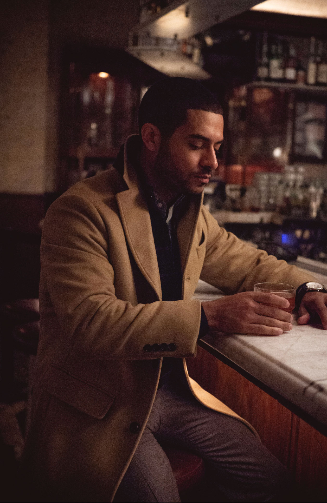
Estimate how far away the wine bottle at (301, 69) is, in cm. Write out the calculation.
Edge pixels: (301, 55), (300, 83)
True size ≈ 32.6 cm
Apparent size = sqrt((301 - 300)^2 + (83 - 55)^2) = 28 px
Focal length ≈ 460 px
Distance from the camera = focal length * true size / apparent size = 460 * 32.6 / 28 = 535.6 cm
